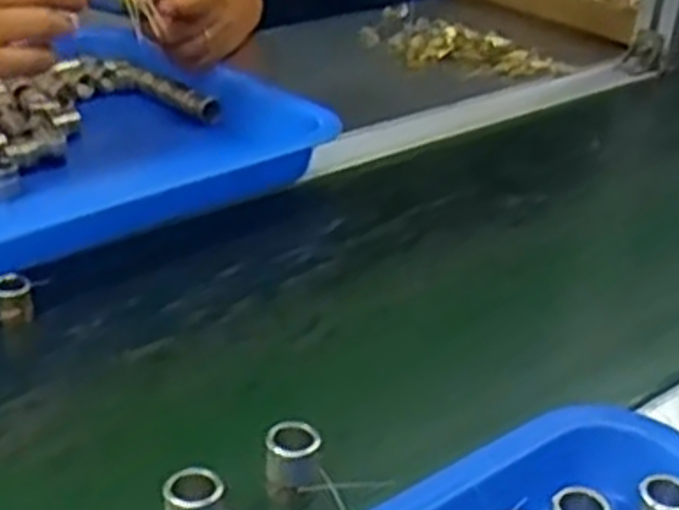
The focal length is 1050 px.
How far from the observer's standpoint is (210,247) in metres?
0.65

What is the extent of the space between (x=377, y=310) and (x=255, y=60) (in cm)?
37.5

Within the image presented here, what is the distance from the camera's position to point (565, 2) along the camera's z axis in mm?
1112

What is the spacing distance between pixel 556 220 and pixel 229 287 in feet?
0.82

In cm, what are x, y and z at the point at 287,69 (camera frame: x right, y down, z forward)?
(-4.2, -15.2, 90.8)

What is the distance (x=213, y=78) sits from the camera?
0.82 meters

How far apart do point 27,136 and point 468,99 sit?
36.6 centimetres

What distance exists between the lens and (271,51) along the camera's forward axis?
93.8 cm

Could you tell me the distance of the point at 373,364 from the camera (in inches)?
21.72

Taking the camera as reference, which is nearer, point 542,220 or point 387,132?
point 542,220

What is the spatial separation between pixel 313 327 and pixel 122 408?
0.402 feet

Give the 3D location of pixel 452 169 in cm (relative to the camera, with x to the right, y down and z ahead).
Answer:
(8.2, -6.0, 76.8)

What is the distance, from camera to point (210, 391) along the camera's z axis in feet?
1.71

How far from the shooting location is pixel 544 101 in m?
0.91

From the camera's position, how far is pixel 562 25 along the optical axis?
1099 millimetres

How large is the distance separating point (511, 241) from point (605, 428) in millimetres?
261

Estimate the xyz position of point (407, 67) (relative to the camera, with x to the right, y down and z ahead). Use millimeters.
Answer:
(61, -162, 950)

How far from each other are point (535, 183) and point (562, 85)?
209mm

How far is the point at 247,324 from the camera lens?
0.57 metres
